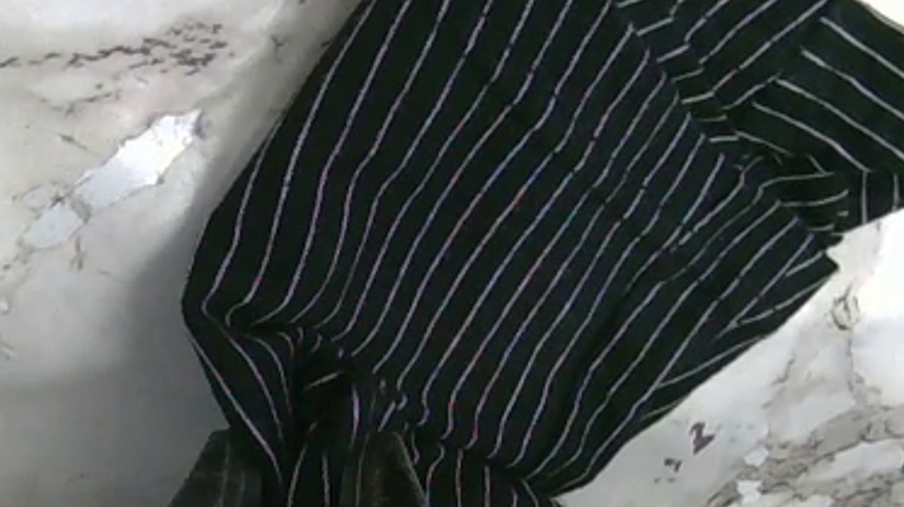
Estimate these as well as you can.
With respect to the fingers, the striped cloth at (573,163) is located on the right.
Depth-wise, along the approach, the striped cloth lies in front of the fingers by 1.5 inches.
